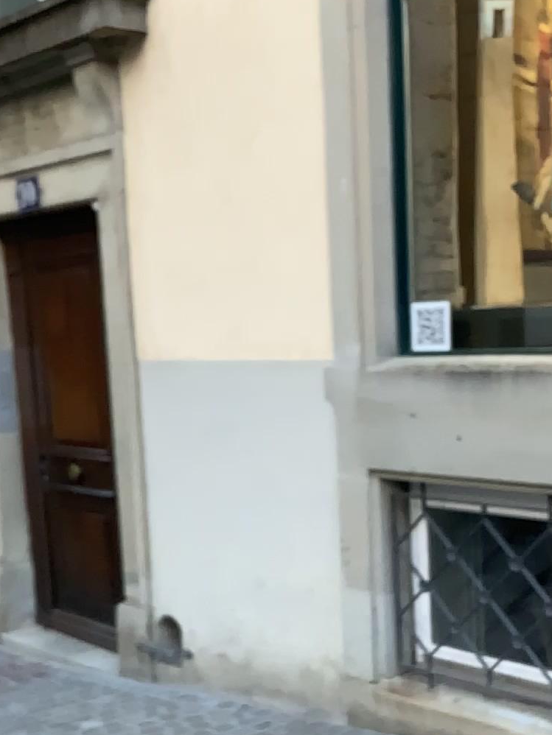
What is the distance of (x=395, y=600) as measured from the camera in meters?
4.50

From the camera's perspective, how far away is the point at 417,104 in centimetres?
496

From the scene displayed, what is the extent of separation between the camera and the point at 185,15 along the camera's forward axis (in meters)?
5.08

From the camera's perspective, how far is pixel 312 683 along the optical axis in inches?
187

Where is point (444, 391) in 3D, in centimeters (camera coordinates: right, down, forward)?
(58, 8, 414)

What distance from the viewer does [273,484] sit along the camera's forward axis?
15.9 feet

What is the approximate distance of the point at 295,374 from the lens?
4714 mm

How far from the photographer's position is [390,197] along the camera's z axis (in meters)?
4.40

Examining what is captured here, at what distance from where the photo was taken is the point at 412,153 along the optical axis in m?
4.87

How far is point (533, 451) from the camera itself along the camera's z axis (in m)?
3.86
